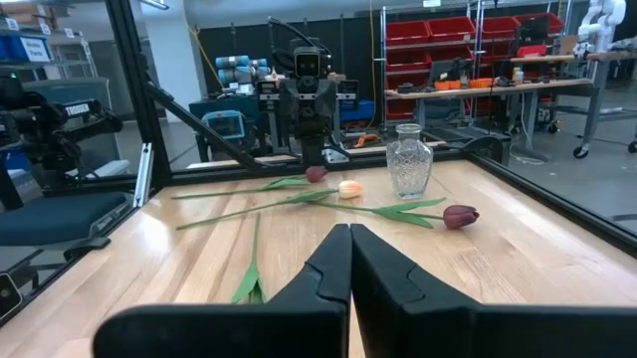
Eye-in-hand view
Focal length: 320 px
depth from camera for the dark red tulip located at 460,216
About 17.9 inches

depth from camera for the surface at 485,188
About 23.5 inches

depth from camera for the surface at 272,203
About 24.2 inches

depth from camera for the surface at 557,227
About 17.6 inches

